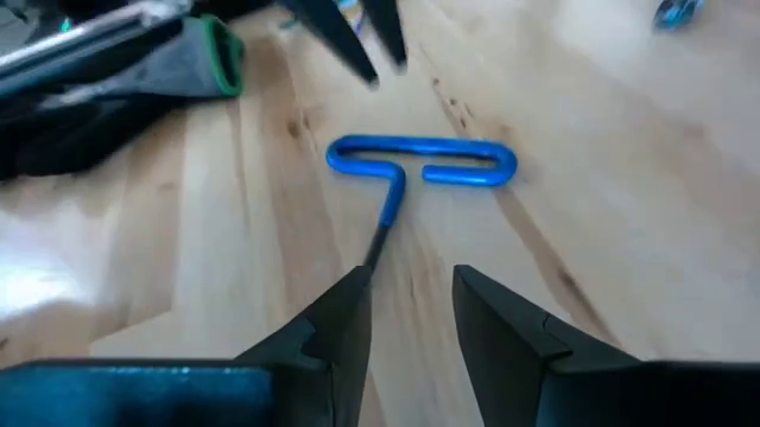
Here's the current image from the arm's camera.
### teleop check: sideways distance from claw to the hex key at pixel column 463, row 176?
A) left: 3 centimeters
B) right: 3 centimeters
B

### Along the approach direction, how far is the hex key at pixel column 463, row 176 past the fingertips?
A) 3 centimeters
B) 2 centimeters
C) 9 centimeters
D) 5 centimeters
C

